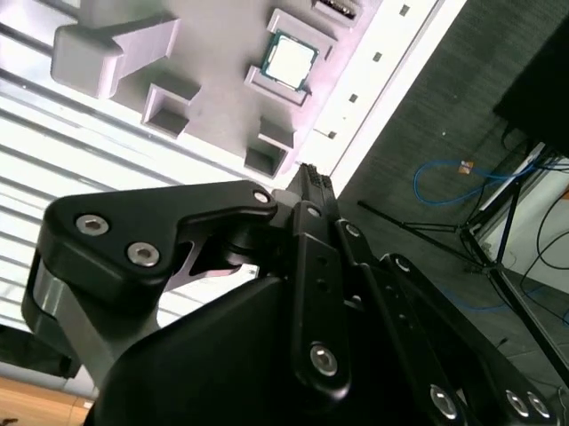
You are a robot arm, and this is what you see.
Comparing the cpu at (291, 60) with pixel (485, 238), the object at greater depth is pixel (485, 238).
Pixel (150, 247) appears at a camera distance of 0.08 metres.
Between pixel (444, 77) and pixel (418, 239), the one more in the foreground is pixel (444, 77).
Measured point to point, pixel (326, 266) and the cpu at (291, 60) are 0.24 metres apart.
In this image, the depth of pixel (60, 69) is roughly 0.18 metres.
